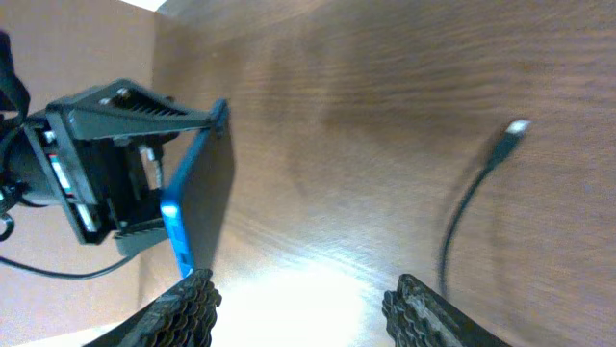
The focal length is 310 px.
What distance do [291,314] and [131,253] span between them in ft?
0.586

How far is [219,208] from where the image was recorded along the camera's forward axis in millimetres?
221

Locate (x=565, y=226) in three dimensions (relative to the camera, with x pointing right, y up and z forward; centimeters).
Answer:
(13.8, -2.9, 16.3)

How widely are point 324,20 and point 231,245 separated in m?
0.312

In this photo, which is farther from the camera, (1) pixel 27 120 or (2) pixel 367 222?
(2) pixel 367 222

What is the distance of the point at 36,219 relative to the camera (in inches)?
26.69

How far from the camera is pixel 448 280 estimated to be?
209 millimetres

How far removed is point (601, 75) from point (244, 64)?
373 millimetres

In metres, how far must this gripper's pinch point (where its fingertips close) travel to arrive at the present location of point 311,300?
0.236

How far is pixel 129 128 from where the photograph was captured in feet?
0.639

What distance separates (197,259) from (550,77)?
0.716 feet

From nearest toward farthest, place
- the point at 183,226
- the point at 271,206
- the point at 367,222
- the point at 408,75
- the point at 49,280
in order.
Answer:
the point at 183,226, the point at 408,75, the point at 367,222, the point at 271,206, the point at 49,280

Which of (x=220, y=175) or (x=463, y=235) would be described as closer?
(x=463, y=235)

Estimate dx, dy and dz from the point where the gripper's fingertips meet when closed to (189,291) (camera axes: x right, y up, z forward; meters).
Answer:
(-0.029, 0.005, -0.017)

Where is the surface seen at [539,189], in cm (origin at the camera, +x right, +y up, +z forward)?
(13.1, -0.9, 17.3)

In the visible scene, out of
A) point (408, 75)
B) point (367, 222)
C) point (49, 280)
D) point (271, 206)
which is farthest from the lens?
point (49, 280)

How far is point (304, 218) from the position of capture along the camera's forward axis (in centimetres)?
32.4

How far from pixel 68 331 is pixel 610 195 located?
0.998m

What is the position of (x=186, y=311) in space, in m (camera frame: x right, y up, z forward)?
(-0.029, -0.034, 0.075)

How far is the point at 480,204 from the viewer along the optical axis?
0.195 meters

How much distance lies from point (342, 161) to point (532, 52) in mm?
157

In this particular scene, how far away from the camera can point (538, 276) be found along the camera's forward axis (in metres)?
0.172

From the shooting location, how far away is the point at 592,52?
0.518 ft

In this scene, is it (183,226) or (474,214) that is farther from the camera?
(474,214)

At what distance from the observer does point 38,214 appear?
0.679 m

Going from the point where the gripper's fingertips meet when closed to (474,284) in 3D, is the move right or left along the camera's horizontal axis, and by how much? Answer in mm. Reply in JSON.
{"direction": "right", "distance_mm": 107}

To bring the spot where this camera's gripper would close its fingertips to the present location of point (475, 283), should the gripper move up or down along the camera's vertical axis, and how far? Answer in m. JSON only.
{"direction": "down", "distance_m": 0.036}
